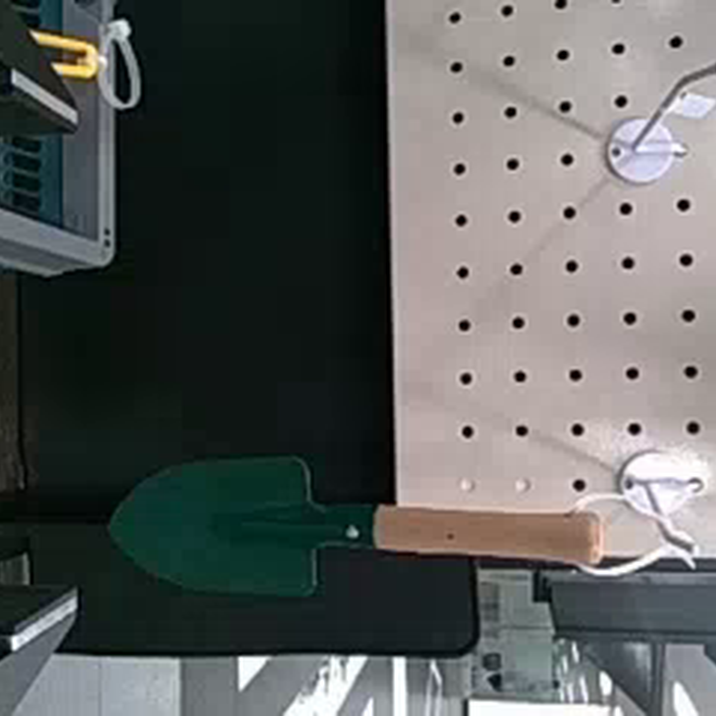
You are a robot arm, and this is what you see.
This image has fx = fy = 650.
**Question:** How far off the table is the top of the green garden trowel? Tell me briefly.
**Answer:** Its top is 0.138 metres up.

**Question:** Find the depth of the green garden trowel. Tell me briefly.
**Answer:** Roughly 0.284 metres from the viewpoint.

